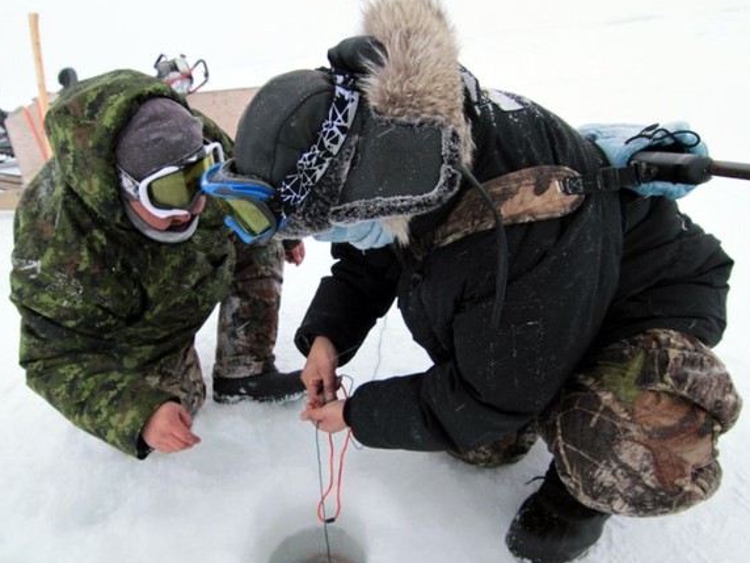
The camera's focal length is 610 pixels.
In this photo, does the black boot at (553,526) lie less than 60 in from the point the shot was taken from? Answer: Yes.
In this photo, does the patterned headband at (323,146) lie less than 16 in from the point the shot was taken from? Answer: No.
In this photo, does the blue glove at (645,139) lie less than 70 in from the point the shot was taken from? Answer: Yes.
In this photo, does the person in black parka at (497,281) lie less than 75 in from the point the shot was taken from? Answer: Yes.
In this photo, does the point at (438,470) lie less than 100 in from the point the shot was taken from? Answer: Yes.
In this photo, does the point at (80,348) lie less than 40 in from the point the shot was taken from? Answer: No.
